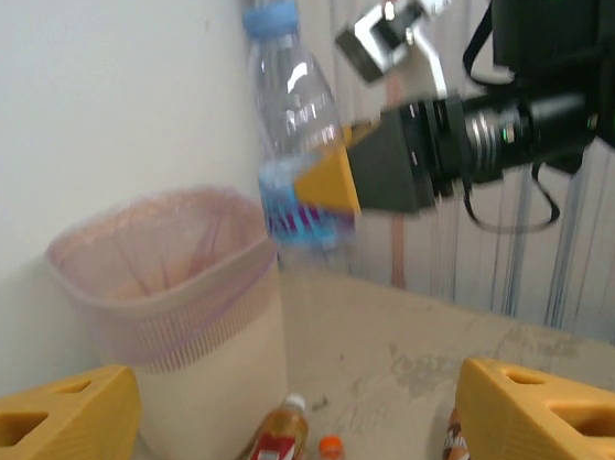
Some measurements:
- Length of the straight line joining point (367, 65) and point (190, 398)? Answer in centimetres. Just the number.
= 40
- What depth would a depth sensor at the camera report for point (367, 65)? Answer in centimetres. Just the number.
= 27
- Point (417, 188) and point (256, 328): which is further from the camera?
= point (256, 328)
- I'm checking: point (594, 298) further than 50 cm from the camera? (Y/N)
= Y
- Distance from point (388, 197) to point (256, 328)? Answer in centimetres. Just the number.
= 34
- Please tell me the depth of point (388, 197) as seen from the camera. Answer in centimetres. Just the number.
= 24
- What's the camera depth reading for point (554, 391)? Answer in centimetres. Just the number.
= 8
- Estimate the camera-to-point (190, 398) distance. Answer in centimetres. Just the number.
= 48
